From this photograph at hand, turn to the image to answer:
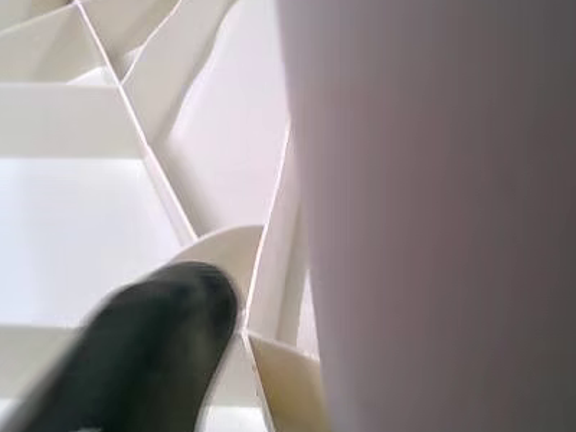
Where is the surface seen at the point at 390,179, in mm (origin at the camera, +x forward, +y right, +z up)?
(52, 9, 3)

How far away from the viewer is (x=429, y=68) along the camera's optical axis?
0.156 ft

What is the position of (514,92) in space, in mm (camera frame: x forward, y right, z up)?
(44, 18, 10)

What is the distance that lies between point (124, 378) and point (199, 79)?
24.4 cm

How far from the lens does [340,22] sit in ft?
0.17

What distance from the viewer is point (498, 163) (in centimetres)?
4.7

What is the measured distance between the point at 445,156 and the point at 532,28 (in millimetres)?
13

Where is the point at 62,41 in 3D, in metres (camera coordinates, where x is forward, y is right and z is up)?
(0.320, -0.117, 0.092)

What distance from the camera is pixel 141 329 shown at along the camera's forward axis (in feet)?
0.23

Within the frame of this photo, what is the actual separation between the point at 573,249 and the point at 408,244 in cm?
1.4

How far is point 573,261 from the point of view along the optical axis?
0.05 m

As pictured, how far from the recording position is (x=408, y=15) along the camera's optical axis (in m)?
0.05

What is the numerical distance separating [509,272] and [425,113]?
0.02 meters

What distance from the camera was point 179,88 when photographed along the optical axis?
0.28m

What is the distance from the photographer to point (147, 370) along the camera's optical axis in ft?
0.22

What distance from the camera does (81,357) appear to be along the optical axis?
0.220ft

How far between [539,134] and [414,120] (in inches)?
0.42
